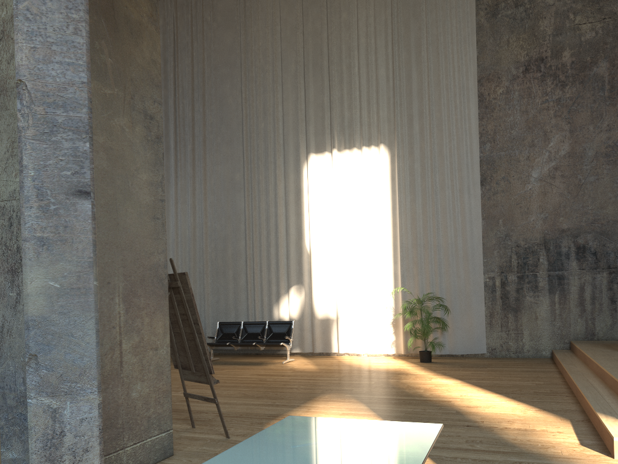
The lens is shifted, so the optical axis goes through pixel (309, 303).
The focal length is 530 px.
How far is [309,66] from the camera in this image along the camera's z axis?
455 inches

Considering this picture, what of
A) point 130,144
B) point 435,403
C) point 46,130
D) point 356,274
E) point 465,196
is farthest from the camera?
point 356,274

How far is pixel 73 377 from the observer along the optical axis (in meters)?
2.56

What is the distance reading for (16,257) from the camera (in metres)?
3.53

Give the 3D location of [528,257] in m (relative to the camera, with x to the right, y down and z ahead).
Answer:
(4.23, -0.89, 10.23)

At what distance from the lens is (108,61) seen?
12.5 ft

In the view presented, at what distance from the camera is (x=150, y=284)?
419 centimetres

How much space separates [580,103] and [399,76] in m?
3.49

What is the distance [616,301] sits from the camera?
9.71 metres

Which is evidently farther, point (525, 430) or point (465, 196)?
point (465, 196)

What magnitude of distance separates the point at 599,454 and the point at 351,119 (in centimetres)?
887

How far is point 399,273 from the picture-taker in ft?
35.8

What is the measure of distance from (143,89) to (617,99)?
29.7 feet

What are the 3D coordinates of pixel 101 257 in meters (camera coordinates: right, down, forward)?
(-1.45, -0.33, 3.70)

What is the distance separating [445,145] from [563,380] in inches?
209

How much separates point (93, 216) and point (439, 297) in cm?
805

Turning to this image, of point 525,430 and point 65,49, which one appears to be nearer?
point 65,49

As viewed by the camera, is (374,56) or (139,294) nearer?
(139,294)

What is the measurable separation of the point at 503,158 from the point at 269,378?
6251 mm

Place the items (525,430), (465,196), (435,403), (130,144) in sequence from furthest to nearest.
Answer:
(465,196) > (435,403) > (525,430) > (130,144)

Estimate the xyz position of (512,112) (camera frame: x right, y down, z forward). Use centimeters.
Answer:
(395, -370, 1028)

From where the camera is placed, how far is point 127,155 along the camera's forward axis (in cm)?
397

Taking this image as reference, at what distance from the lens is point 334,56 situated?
11.4 metres
